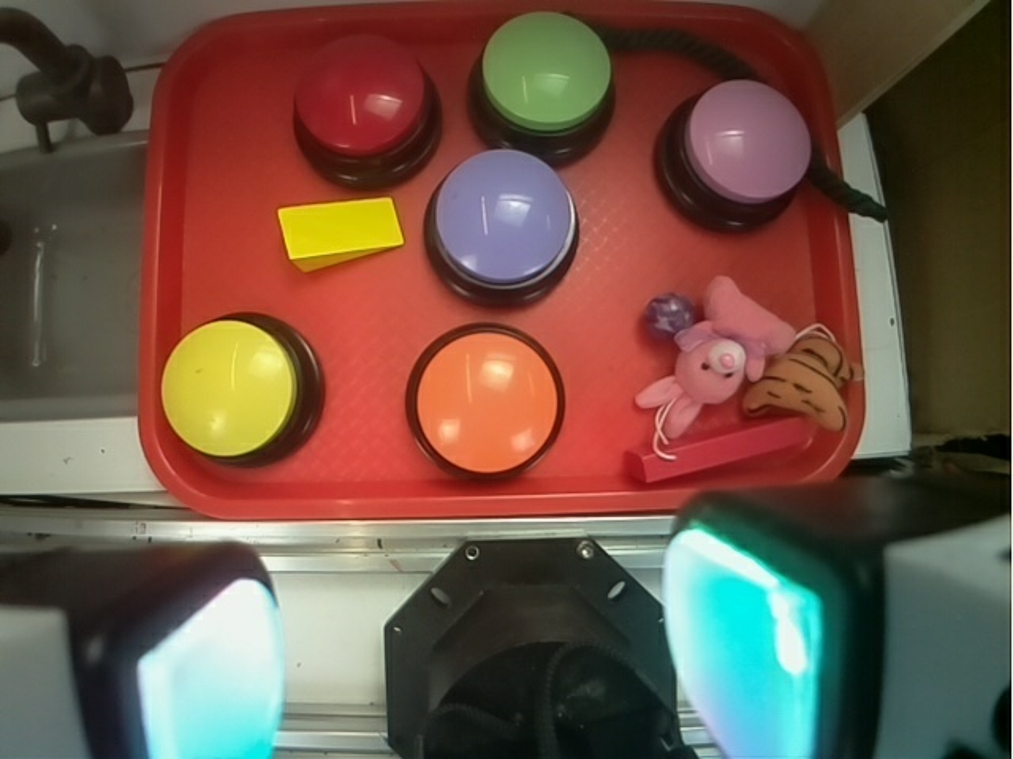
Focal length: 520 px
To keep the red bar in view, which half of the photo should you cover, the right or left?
left
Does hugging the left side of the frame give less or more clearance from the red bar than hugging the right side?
more
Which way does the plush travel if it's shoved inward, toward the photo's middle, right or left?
left
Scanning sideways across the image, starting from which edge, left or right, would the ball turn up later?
left
